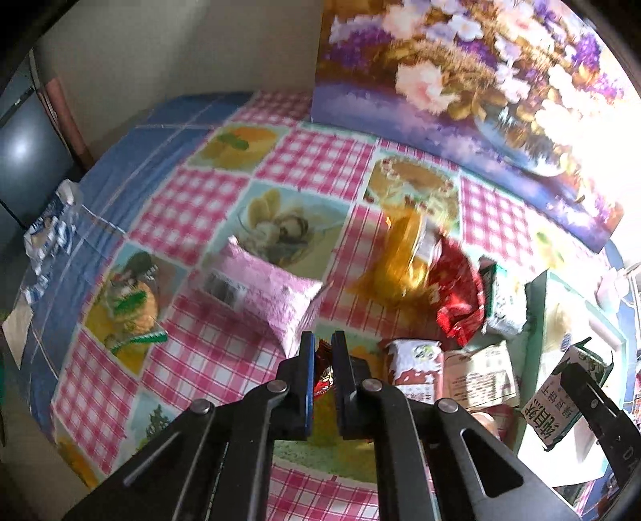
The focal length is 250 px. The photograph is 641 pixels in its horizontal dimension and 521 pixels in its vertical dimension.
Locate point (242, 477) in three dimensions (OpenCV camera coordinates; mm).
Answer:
(-16, 44, 38)

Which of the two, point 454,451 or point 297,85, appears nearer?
point 454,451

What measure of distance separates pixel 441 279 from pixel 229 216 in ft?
0.697

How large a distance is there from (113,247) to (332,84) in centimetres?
36.6

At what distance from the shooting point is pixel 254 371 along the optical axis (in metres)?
0.178

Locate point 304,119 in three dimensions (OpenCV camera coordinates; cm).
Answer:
(-2.4, -24.8, 33.4)

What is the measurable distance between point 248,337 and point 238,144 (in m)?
0.270

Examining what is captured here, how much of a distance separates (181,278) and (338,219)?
166 mm

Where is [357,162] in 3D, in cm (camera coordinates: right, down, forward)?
(4.8, -14.1, 28.2)

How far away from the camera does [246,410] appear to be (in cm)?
6.0

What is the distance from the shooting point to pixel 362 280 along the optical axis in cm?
21.3

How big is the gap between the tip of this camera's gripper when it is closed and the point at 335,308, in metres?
0.073

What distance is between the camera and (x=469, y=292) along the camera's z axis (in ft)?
0.533

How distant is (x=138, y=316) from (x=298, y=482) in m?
0.191

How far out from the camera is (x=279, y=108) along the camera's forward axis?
0.354m

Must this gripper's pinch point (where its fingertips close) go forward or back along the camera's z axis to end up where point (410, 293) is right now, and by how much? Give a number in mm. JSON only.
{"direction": "forward", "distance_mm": 42}

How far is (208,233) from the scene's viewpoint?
0.234 meters

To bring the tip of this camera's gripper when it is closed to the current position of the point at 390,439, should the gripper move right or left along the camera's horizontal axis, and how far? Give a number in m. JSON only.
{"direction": "right", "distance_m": 0.017}

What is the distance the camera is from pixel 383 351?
18.6cm

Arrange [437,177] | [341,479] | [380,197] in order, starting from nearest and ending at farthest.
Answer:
[341,479]
[380,197]
[437,177]

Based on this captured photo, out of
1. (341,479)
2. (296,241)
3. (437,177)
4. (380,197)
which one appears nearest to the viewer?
(341,479)

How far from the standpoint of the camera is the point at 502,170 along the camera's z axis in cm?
26.0

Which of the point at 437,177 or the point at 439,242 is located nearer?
the point at 439,242

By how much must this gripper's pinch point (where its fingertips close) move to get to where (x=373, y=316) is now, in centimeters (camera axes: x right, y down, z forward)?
(4.5, -0.1, 6.9)

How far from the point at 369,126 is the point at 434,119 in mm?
95

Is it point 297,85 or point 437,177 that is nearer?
point 437,177

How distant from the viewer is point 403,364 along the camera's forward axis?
0.516 feet
